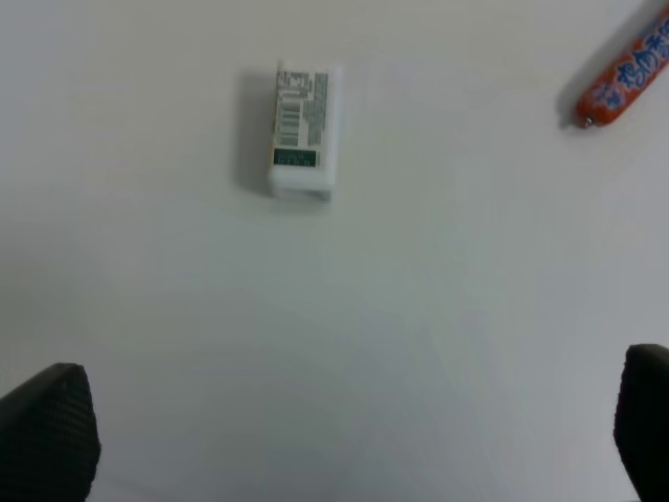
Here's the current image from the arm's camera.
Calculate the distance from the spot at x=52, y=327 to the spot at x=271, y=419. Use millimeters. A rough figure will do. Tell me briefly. It's about 141 millimeters.
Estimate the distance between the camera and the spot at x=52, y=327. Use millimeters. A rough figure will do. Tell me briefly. About 384 millimeters from the camera.
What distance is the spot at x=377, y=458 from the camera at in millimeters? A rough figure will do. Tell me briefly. Looks like 384 millimeters.
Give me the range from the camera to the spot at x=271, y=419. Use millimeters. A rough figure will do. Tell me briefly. The depth is 384 millimeters.
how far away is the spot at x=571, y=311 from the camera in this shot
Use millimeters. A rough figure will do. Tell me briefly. About 406 millimeters.
